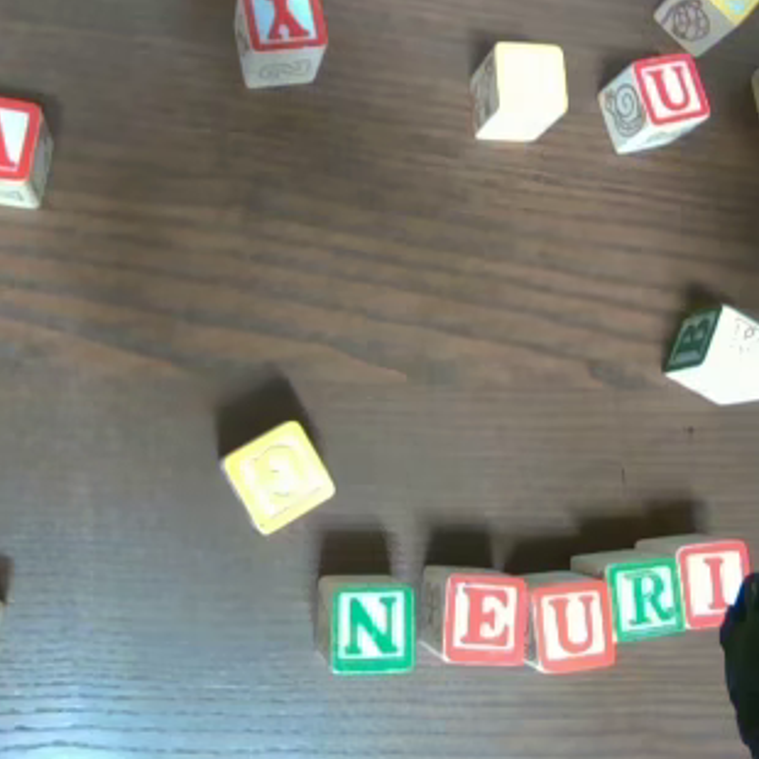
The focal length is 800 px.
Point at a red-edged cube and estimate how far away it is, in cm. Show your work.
Pixel: (471, 598)
Edge pixels: (471, 665), (476, 572)
Span in the image = √((476 − 471)² + (665 − 572)²) = 93 px
Physical span ≈ 3.2 cm
Distance = focal length × physical span ÷ span in the image = 800 × 3.2 ÷ 93 = 27.5 cm
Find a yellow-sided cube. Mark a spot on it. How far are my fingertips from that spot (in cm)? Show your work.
Where the fingertips would meet: pixel (326, 621), depth ≈ 9.5 cm
Yellow-sided cube: pixel (275, 471), depth ≈ 27.9 cm
Ahead = object depth − fingertip depth = 27.9 − 9.5 = 18.4 cm
Right of the fingertips ≈ -2.0 cm
Down from the fingertips ≈ 1.2 cm
Straight-line distance = √(ahead² + right² + down²) = √(18.4² + (-2.0)² + 1.2²) = 18.5 cm
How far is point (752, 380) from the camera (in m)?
0.32
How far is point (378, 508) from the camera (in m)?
0.31
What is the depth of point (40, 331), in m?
0.30
